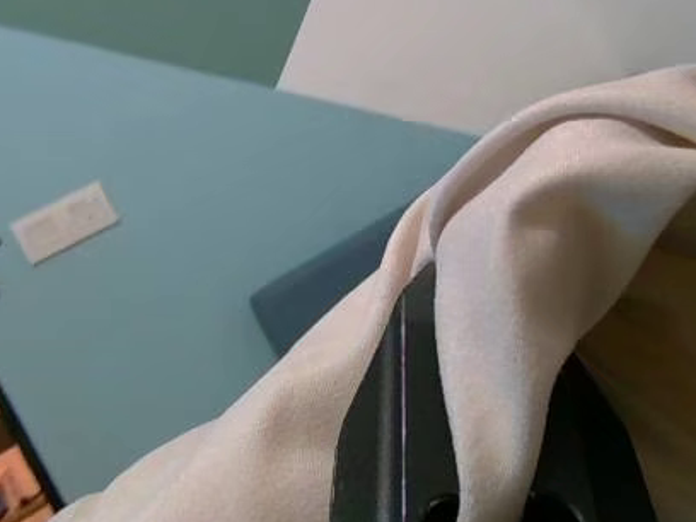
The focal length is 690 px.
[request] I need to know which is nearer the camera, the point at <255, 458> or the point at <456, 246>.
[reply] point at <456, 246>
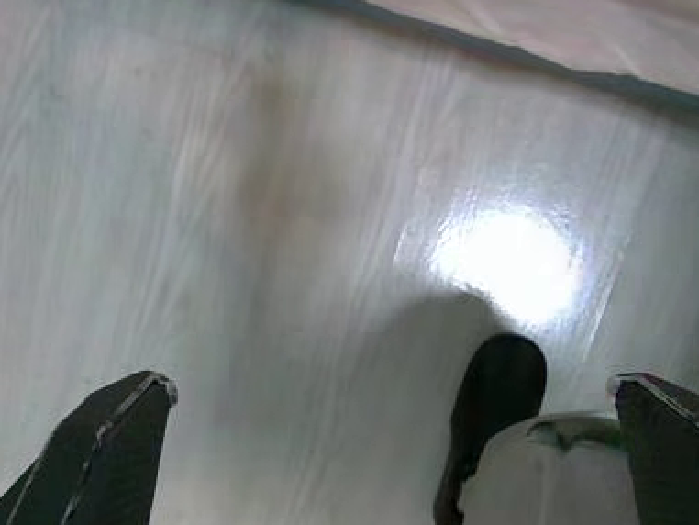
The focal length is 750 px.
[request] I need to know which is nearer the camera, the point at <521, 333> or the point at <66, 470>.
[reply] point at <66, 470>
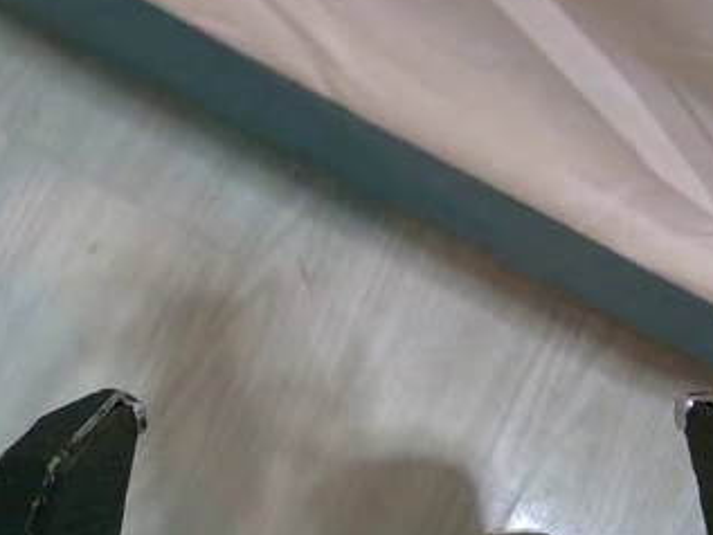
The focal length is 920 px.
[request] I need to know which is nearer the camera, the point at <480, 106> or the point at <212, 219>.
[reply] point at <480, 106>
